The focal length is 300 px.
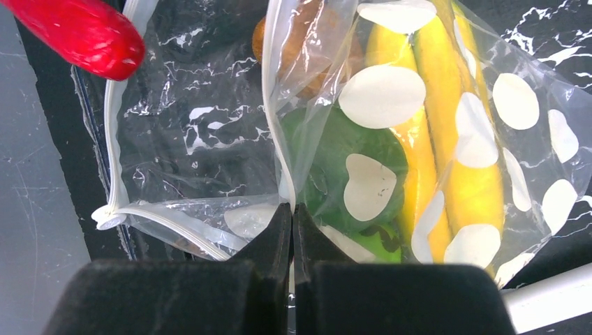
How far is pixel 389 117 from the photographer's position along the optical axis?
6.42 inches

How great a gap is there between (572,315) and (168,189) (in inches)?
12.83

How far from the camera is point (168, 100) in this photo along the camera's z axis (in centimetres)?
27.5

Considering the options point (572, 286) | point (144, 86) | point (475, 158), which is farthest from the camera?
point (144, 86)

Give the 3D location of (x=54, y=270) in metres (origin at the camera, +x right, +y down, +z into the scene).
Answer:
(-0.281, 0.116, 0.347)

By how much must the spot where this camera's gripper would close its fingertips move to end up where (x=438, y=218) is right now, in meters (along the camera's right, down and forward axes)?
(0.085, 0.009, 0.014)

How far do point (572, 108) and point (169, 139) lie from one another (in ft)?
1.025

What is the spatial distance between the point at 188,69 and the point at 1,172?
270mm

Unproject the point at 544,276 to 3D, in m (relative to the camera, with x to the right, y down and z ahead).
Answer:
(0.181, 0.077, 0.218)

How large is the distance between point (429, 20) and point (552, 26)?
0.094 metres

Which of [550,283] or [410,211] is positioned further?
[550,283]

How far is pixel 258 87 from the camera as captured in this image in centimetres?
25.0

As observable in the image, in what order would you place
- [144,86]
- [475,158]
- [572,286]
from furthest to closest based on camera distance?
[144,86], [572,286], [475,158]

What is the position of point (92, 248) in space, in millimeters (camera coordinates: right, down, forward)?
(-222, 84, 326)

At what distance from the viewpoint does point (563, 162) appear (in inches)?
7.84

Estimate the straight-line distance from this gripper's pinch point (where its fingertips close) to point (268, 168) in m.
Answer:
0.114

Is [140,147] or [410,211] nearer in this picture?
[410,211]

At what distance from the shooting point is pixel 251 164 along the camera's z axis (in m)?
0.264

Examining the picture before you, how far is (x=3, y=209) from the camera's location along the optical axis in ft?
1.154

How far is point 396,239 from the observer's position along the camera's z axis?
0.164 metres

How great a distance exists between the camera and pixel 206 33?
0.254 meters

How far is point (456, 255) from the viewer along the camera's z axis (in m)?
0.162

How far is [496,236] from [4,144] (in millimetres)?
471

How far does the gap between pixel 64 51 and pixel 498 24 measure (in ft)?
0.812

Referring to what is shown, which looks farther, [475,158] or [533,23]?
[533,23]

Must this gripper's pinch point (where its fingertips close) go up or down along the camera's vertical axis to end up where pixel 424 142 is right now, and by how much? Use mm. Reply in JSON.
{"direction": "up", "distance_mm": 33}

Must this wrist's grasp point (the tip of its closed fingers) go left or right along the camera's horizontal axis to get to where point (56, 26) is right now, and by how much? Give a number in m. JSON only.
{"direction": "left", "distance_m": 0.087}
